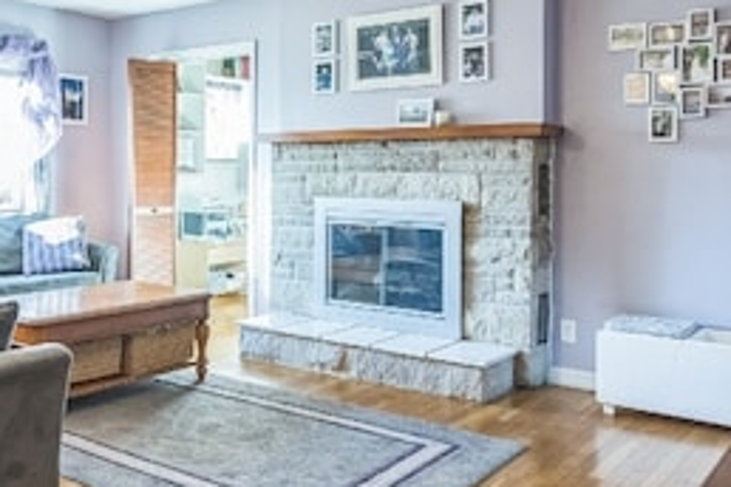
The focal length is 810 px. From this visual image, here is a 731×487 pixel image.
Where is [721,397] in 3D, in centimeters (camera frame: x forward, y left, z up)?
(429, -158, -69)

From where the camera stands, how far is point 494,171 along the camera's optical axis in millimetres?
4872

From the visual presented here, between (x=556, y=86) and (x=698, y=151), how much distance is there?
2.59 ft

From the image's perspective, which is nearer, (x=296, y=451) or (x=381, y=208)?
(x=296, y=451)

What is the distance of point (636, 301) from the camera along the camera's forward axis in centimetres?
485

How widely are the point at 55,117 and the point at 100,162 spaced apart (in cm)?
72

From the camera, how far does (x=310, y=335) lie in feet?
16.7

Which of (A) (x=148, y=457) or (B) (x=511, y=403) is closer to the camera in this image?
(A) (x=148, y=457)

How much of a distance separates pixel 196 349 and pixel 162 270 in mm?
2356

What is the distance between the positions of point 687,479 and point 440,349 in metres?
1.47

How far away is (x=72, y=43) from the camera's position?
6308 mm

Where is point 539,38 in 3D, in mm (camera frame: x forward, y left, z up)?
(4746, -924, 1165)

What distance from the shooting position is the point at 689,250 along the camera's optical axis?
4.68 meters

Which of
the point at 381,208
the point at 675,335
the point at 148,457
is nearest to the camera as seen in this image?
the point at 148,457

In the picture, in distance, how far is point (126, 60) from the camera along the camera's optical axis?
6579mm

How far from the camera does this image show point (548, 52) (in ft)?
15.7

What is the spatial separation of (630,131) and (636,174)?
9.2 inches

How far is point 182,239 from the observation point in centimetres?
750

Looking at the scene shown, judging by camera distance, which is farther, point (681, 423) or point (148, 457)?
point (681, 423)

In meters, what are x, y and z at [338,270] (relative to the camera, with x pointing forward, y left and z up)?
(5.49, 0.22, -0.16)

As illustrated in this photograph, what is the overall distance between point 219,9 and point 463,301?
2953 mm

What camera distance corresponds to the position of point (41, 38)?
19.5 ft

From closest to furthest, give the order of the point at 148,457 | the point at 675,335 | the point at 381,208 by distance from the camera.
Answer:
the point at 148,457 → the point at 675,335 → the point at 381,208
